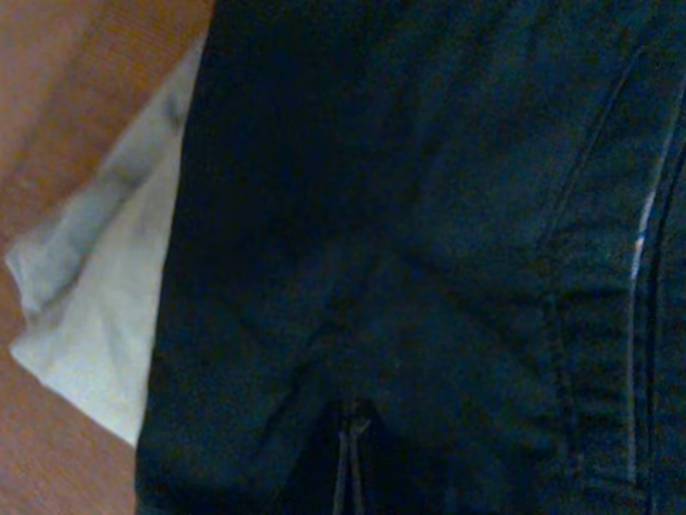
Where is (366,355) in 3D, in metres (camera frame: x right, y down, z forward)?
(0.010, 0.041, 0.193)

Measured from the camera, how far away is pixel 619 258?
0.178 meters

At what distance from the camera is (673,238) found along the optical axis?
7.10 inches

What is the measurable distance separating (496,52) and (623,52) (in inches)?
2.11

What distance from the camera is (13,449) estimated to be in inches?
9.64

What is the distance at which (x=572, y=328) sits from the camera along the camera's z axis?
0.584ft

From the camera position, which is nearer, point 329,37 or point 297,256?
point 297,256

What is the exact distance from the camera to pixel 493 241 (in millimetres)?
185

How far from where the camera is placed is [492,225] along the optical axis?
18.6 centimetres

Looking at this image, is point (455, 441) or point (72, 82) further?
point (72, 82)

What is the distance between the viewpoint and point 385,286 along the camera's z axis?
195mm

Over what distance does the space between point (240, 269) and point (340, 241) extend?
0.151 ft

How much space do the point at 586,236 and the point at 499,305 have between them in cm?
4.3

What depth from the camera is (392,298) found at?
19.4 centimetres

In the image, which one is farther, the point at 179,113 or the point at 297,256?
the point at 179,113

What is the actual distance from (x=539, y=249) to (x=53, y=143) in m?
0.263

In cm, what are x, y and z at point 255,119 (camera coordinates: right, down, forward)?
(-4.3, -6.7, 22.8)

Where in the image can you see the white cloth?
(96, 315)
